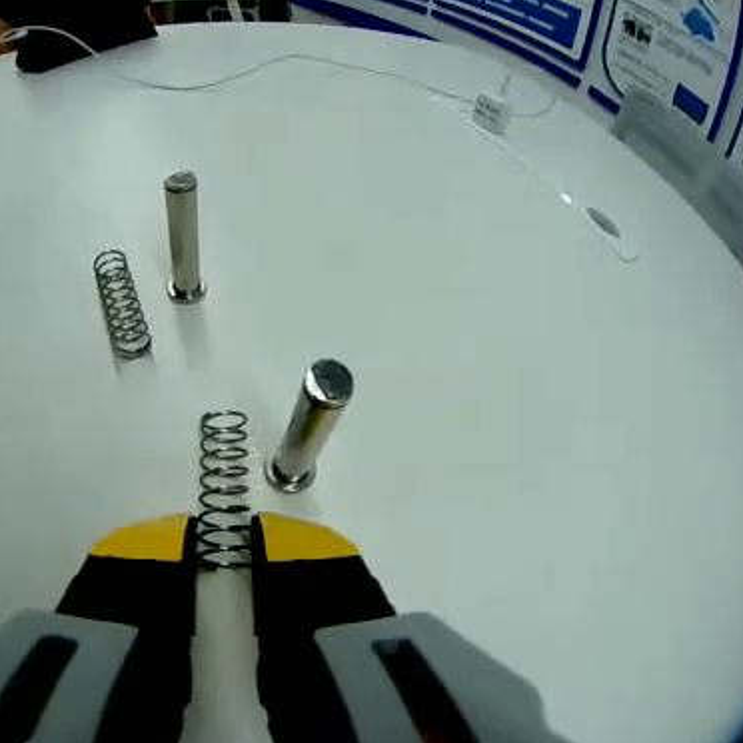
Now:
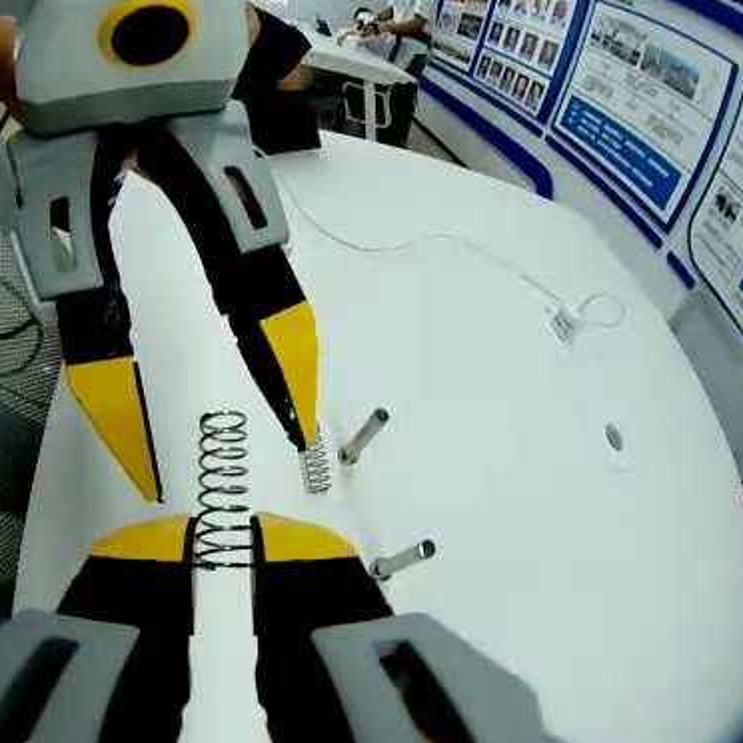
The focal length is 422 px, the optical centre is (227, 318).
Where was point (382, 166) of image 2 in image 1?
[229, 35]
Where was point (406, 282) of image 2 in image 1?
[260, 103]
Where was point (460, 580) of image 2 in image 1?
[454, 453]
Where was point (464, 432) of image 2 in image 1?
[382, 229]
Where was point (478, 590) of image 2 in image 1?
[494, 463]
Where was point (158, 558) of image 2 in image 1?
on the gripper
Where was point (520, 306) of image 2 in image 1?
[424, 109]
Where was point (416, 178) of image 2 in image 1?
[272, 36]
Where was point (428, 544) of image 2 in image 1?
[318, 370]
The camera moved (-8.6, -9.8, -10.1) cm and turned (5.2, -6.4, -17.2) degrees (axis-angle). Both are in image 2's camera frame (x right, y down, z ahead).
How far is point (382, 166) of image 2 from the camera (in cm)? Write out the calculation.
In image 1: (229, 35)
Lens distortion: too large to triangulate
Depth by eye ~ 69.5 cm
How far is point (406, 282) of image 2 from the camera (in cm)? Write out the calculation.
In image 1: (260, 103)
Lens distortion: too large to triangulate
Depth by eye ~ 45.1 cm
